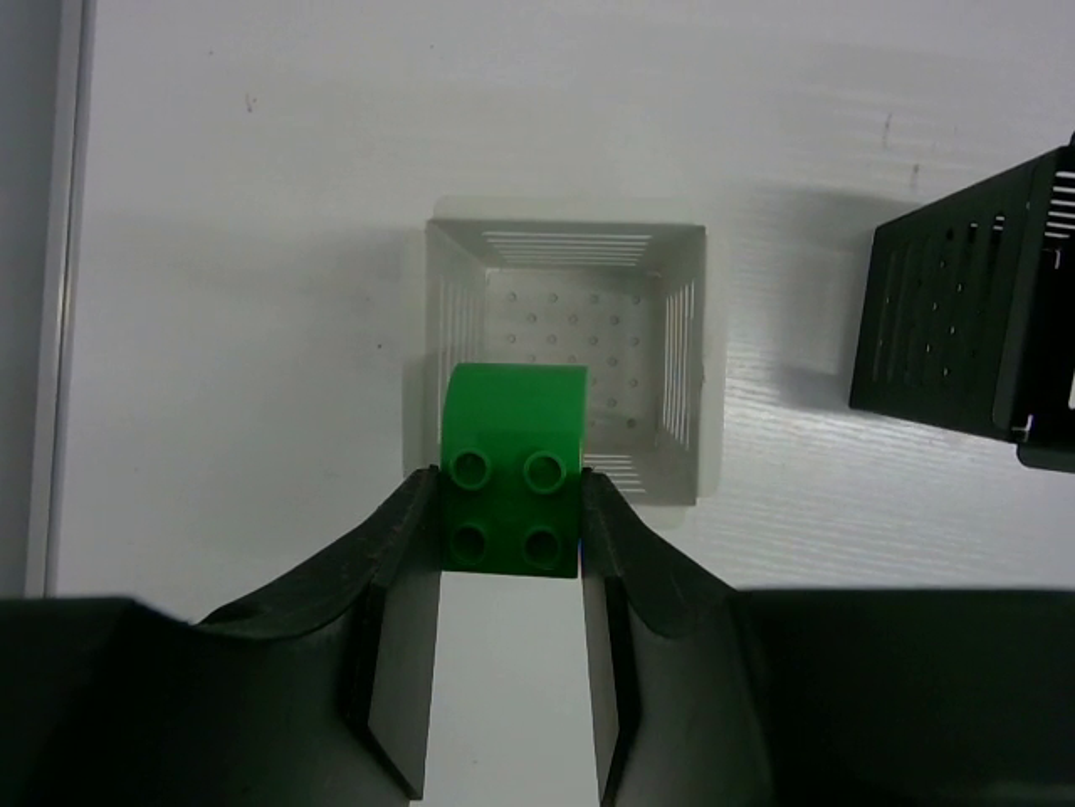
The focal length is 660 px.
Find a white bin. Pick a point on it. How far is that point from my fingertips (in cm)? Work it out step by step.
Where the fingertips would meet: at (514, 486), depth: about 14.9 cm
White bin: at (607, 286), depth: about 27.2 cm
Forward = object depth - fingertip depth = 27.2 - 14.9 = 12.3 cm
Right of the fingertips: about 3.3 cm
Down from the fingertips: about -6.7 cm
Straight-line distance = sqrt(forward^2 + right^2 + down^2) = sqrt(12.3^2 + 3.3^2 + (-6.7)^2) = 14.4 cm
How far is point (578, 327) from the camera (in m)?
0.275
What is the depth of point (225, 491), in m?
0.293
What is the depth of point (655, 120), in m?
0.270
